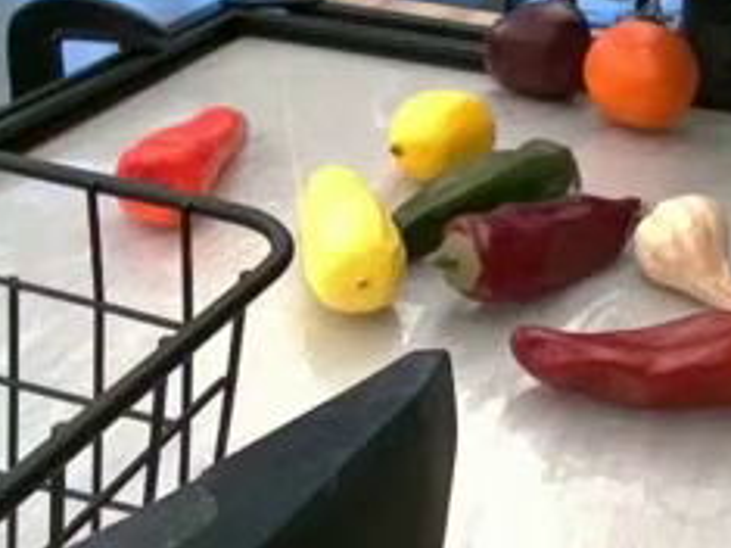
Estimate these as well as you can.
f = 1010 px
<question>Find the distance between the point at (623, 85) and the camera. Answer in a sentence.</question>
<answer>Relative to the camera, the point at (623, 85) sits at a depth of 63.2 centimetres.</answer>
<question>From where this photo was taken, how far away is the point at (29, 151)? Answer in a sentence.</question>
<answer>The point at (29, 151) is at a depth of 60.0 centimetres.</answer>
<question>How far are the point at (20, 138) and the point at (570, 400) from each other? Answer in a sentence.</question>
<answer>The distance from the point at (20, 138) to the point at (570, 400) is 35.3 centimetres.</answer>
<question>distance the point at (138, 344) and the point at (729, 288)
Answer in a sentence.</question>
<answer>In the real scene, the point at (138, 344) and the point at (729, 288) are separated by 25.5 centimetres, point to point.</answer>
